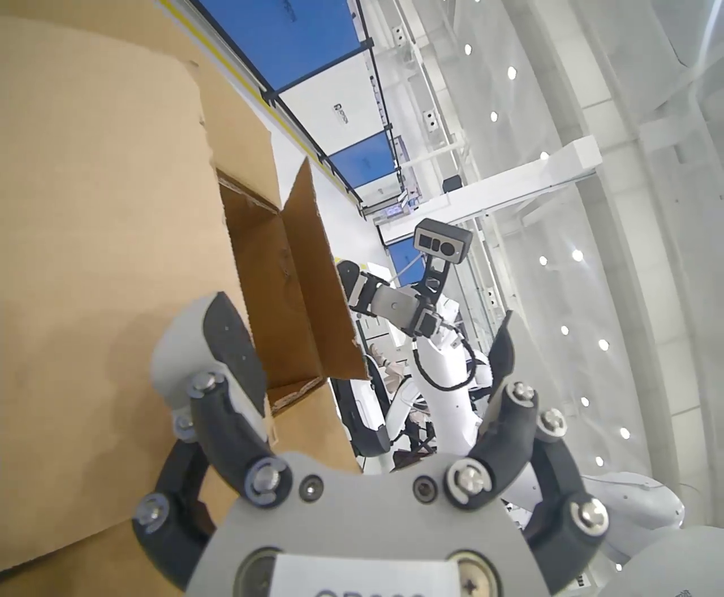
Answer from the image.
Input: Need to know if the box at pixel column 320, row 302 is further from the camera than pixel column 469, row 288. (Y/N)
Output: N.
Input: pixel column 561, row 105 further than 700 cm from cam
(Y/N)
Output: N.
